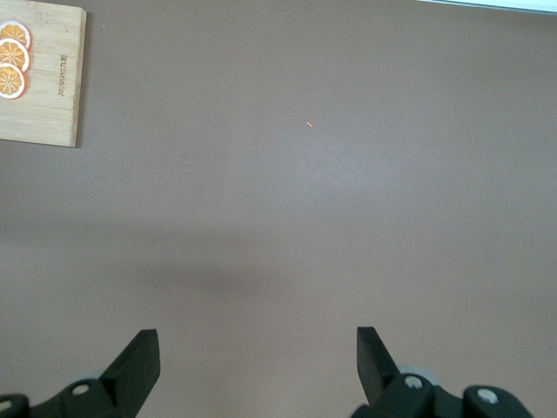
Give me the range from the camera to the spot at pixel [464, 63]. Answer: 23 inches
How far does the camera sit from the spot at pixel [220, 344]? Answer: 24 inches
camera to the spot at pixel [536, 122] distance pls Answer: 23 inches
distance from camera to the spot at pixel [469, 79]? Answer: 23 inches
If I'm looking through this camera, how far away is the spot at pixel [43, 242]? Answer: 24 inches
